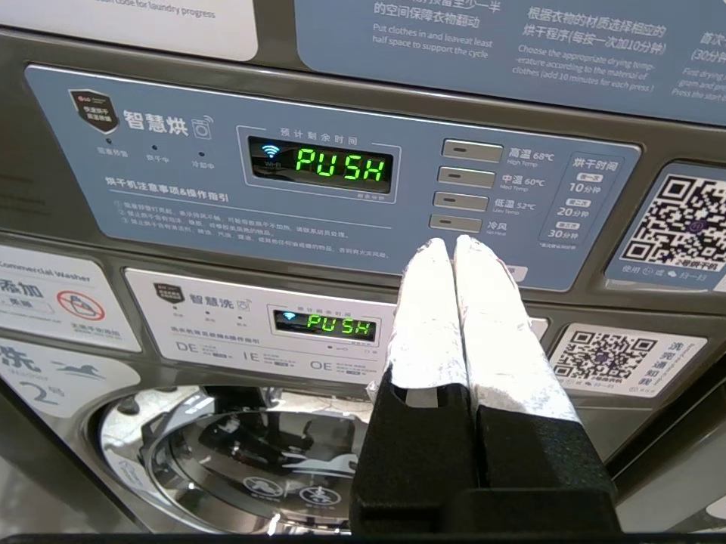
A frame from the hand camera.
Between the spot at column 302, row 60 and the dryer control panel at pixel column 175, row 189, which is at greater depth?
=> dryer control panel at pixel column 175, row 189
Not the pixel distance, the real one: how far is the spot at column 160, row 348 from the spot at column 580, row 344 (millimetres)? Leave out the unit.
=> 315
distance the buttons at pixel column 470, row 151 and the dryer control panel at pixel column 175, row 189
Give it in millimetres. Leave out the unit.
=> 153
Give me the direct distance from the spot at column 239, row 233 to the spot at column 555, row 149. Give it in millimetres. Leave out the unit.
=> 173
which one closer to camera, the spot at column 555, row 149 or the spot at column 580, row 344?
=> spot at column 555, row 149
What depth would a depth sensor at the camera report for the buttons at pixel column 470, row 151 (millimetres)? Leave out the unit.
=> 225
